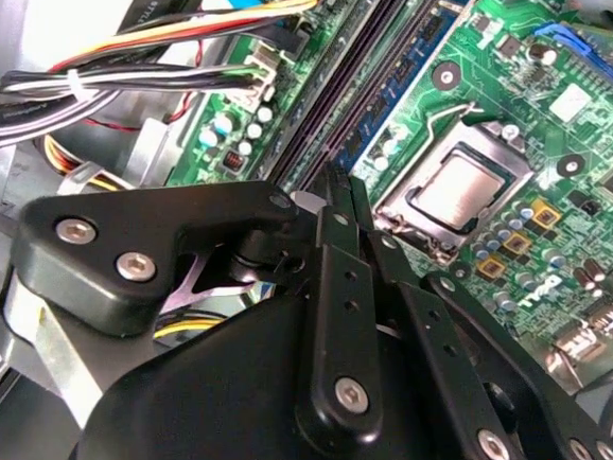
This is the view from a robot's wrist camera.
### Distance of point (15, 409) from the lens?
19.9 cm

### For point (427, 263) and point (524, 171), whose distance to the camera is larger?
point (427, 263)

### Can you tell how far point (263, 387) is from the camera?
6.9 cm

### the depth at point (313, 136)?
18.3 cm

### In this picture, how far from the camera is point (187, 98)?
18.3 cm

